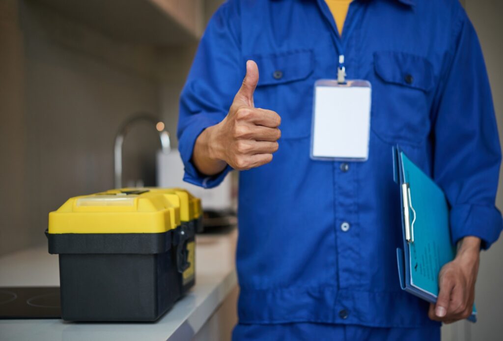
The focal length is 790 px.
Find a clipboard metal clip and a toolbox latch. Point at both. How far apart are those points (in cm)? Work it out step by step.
Clipboard metal clip: pixel (407, 213), depth ≈ 133.4 cm
Toolbox latch: pixel (182, 246), depth ≈ 142.5 cm
Difference in the image plane ≈ 39.3 cm
Depth difference = 142.5 - 133.4 = 9.1 cm
Total distance = √(difference in the image plane² + depth difference²) = √(39.3² + 9.1²) = 40.3 cm
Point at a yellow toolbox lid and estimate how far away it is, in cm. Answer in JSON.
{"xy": [125, 212], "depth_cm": 128.3}
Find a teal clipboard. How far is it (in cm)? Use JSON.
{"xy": [421, 231], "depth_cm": 138.0}
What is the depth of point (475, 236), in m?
1.479
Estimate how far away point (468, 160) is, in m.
1.528
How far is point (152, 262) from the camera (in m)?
1.292
